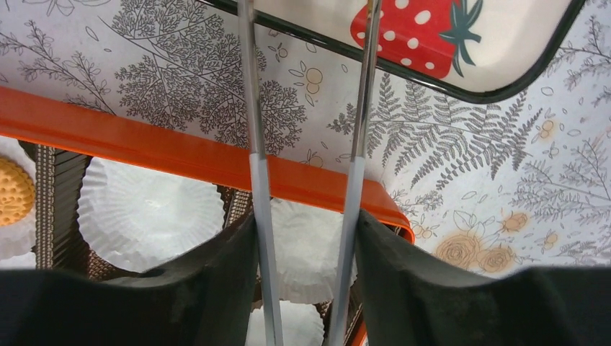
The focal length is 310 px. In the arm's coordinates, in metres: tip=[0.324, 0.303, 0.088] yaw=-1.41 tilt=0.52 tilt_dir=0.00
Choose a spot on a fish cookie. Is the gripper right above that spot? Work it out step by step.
Fish cookie: at (16, 180)
Where the gripper would land: (302, 189)
Error right in the picture ≈ -0.180 m
Error up in the picture ≈ -0.001 m
Picture right, in the arm's axes = (cos(yaw), sin(yaw)) = (cos(-1.41), sin(-1.41)) = (0.160, -0.987)
Picture up, in the arm's axes = (-sin(yaw), cos(yaw)) = (0.987, 0.160)
Move = error right · picture right + error up · picture up = -0.180 · (0.160, -0.987) + (-0.001) · (0.987, 0.160) = (-0.030, 0.177) m
Target = tip + move = (0.324, 0.303) + (-0.030, 0.177) = (0.294, 0.480) m
Length of the move = √((-0.030)² + 0.177²) = 0.180 m
Lined up (within 0.02 m)? 0.180 ≥ 0.02, so no
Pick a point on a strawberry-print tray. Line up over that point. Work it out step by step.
Strawberry-print tray: at (472, 47)
Where the gripper would land: (302, 189)
Error right in the picture ≈ 0.116 m
Error up in the picture ≈ 0.076 m
Picture right, in the arm's axes = (cos(yaw), sin(yaw)) = (cos(-1.41), sin(-1.41)) = (0.160, -0.987)
Picture up, in the arm's axes = (-sin(yaw), cos(yaw)) = (0.987, 0.160)
Move = error right · picture right + error up · picture up = 0.116 · (0.160, -0.987) + 0.076 · (0.987, 0.160) = (0.094, -0.102) m
Target = tip + move = (0.324, 0.303) + (0.094, -0.102) = (0.418, 0.201) m
Length of the move = √(0.094² + (-0.102)²) = 0.139 m
Lined up to begin with (within 0.02 m)? 0.139 ≥ 0.02, so no
